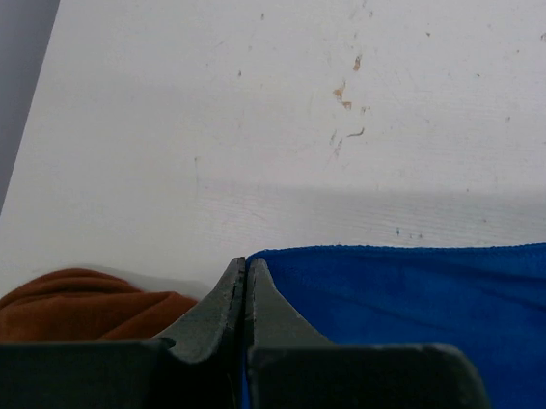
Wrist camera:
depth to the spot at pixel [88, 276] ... 31 centimetres
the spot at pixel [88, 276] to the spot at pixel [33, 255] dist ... 7 centimetres
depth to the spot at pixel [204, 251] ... 32 centimetres
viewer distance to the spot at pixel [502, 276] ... 28 centimetres
